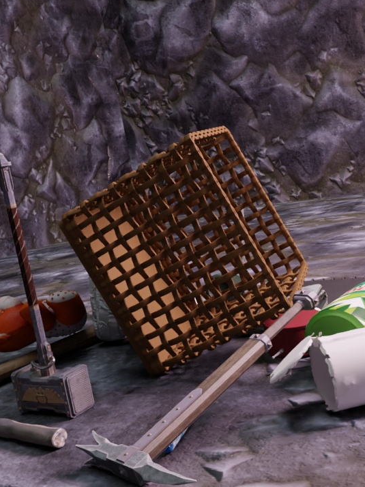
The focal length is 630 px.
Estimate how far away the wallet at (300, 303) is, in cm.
96.2
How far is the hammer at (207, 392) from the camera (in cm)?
65.3
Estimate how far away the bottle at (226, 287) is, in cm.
118.3
